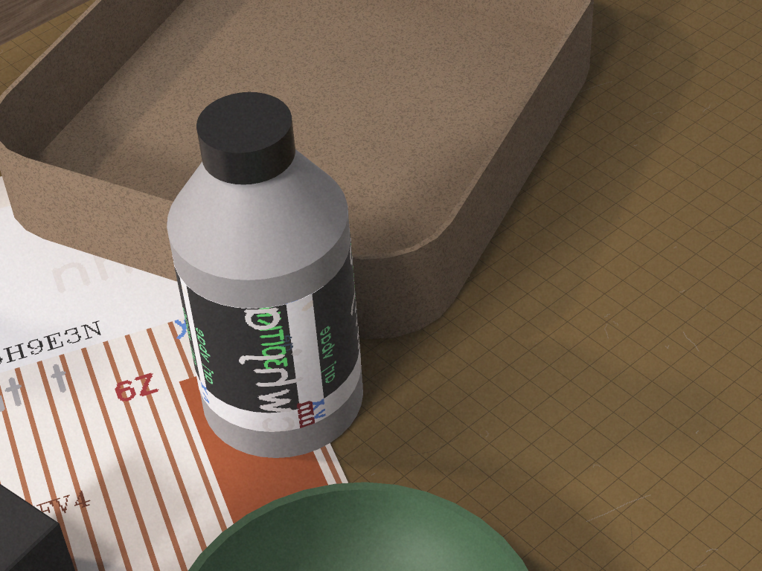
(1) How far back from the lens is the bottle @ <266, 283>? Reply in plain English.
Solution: 0.485 metres from the camera.
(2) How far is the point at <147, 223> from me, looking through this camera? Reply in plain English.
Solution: The camera is 0.596 metres from the point at <147, 223>.
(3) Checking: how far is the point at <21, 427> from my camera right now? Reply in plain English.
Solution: That's 0.564 metres.
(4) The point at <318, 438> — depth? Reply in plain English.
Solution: 0.546 metres.
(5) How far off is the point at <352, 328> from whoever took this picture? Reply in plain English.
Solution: Maybe 0.531 metres.
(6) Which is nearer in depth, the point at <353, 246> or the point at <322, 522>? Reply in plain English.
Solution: The point at <322, 522> is closer to the camera.
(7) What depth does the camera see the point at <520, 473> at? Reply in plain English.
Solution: Looks like 0.540 metres.
